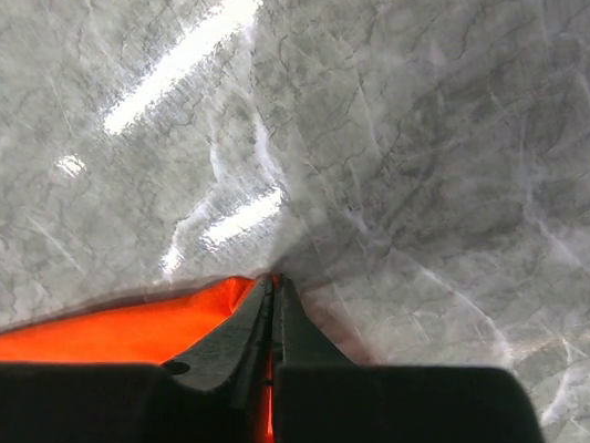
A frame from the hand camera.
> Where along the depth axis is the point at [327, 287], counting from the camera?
Approx. 14.8 cm
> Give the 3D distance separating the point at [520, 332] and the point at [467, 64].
Approx. 9.1 cm
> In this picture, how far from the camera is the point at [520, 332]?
Approx. 14.2 cm
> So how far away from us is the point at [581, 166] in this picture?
Approx. 10.8 cm
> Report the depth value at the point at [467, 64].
Approx. 10.0 cm
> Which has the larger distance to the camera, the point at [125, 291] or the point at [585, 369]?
The point at [125, 291]
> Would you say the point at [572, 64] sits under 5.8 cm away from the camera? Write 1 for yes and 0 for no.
0
